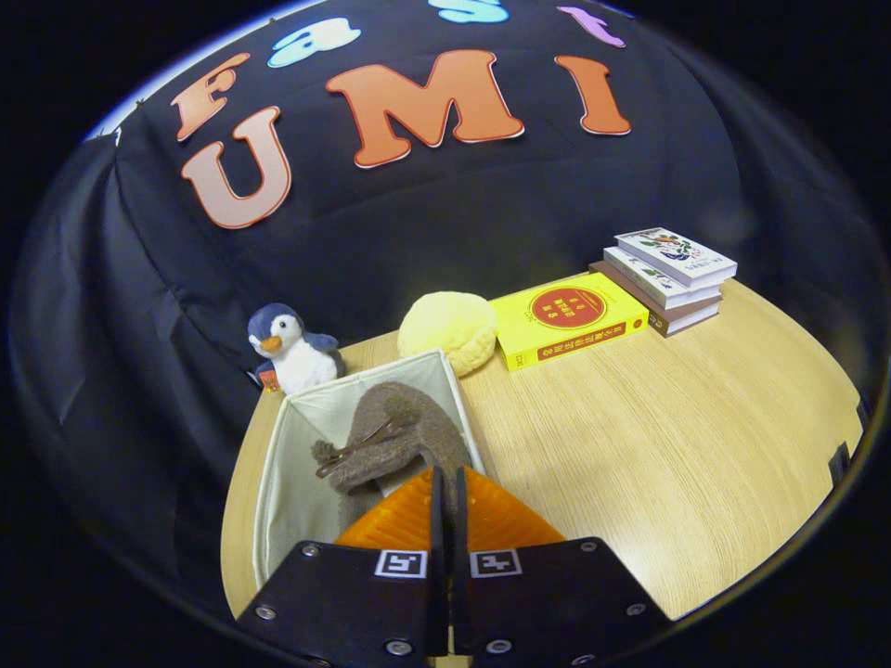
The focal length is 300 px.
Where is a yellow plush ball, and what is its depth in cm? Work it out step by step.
Position in the image: (449, 330)
Edge pixels: (404, 316), (496, 344)
Apparent size = √((496 − 404)² + (344 − 316)²) = 96 px
Real size ≈ 15.1 cm
Distance from the camera = focal length × real size ÷ apparent size = 300 × 15.1 ÷ 96 = 47.2 cm
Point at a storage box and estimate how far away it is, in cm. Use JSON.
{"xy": [284, 464], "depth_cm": 24.5}
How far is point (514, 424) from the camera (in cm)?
39.0
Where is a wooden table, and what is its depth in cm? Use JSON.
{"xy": [665, 445], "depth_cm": 27.8}
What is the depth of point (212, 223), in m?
0.524
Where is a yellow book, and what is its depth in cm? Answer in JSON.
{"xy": [567, 320], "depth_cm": 48.1}
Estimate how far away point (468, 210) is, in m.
0.588
